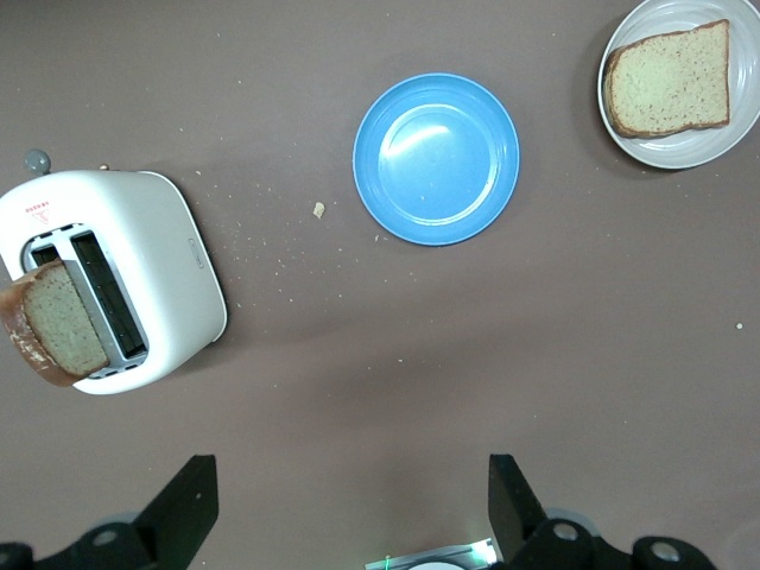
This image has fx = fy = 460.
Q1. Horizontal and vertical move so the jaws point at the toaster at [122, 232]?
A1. The move is 0.240 m to the left and 0.093 m up.

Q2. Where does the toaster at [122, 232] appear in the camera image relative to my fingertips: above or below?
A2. The toaster at [122, 232] appears above the fingertips in the camera image.

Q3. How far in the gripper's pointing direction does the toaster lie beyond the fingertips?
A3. I'd say 0.281 m.

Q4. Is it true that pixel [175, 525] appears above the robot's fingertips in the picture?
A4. No.

